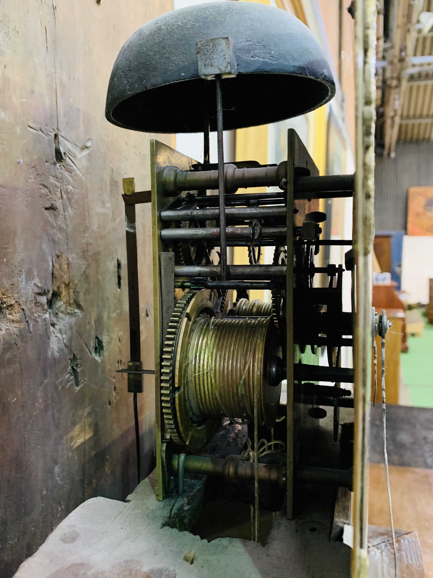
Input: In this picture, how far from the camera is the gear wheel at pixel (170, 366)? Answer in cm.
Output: 33.8
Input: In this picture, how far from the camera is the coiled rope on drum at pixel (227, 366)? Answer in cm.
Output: 34.4
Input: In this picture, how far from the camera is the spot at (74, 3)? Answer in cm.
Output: 38.2
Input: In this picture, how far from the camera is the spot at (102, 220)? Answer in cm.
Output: 42.3
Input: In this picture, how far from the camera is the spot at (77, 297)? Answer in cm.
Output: 39.7
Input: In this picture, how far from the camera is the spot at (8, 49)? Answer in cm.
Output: 33.0
